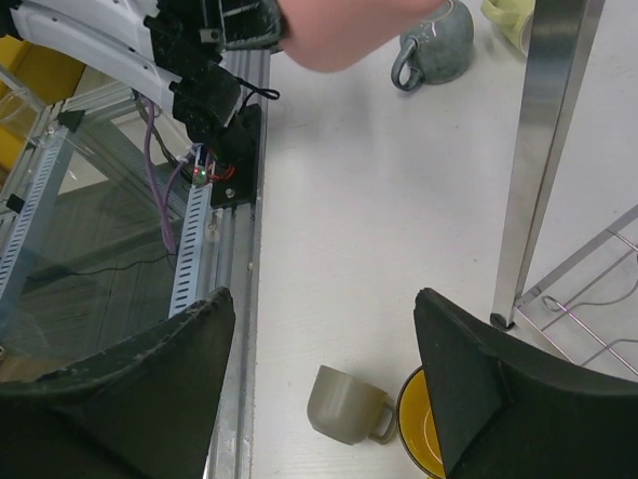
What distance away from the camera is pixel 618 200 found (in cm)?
42.0

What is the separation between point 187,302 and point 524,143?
0.458 metres

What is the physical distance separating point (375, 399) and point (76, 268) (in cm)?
66.0

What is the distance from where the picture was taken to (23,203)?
0.798m

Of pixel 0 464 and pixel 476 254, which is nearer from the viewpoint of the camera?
pixel 0 464

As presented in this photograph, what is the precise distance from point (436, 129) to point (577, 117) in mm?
162

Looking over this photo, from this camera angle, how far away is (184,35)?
43.1cm

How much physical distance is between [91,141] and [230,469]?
0.787 meters

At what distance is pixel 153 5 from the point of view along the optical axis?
17.05 inches

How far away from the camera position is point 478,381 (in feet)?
0.286

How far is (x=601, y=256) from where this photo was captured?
399 mm

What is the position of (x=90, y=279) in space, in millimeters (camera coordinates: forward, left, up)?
(768, 416, -73)

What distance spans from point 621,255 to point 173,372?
1.448ft

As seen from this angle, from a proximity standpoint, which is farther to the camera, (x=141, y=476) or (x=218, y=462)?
(x=218, y=462)

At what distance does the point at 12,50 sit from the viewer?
2438 mm

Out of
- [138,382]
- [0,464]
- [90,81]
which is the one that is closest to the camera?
[0,464]

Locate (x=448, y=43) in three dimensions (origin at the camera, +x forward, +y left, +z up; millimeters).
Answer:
(533, -165, 249)

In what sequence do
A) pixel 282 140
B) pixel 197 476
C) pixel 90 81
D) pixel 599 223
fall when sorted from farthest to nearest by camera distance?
pixel 90 81
pixel 282 140
pixel 599 223
pixel 197 476

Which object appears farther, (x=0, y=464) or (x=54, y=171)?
(x=54, y=171)

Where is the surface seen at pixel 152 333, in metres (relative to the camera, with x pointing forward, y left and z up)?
(0.100, 0.040, -0.022)

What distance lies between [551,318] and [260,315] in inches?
12.08

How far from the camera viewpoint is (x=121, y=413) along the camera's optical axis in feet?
0.224

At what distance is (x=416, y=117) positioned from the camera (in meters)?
0.571
